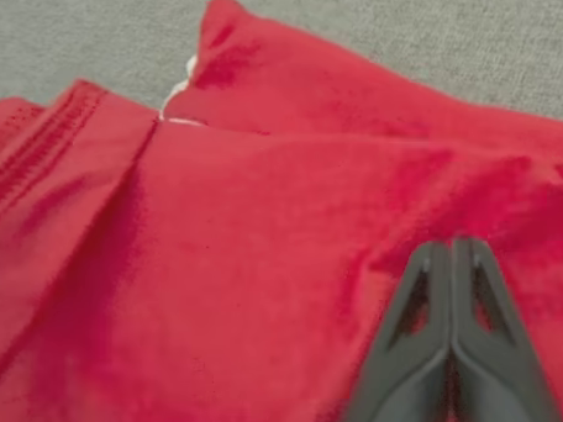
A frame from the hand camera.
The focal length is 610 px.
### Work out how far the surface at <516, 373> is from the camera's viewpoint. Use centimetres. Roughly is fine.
7 centimetres

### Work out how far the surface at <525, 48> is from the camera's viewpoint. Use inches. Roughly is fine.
6 inches

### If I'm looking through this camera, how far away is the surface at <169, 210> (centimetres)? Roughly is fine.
13 centimetres

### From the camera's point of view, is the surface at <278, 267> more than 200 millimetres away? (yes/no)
no

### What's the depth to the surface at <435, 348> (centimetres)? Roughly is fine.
8 centimetres

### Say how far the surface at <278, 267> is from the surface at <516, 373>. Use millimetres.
54 millimetres

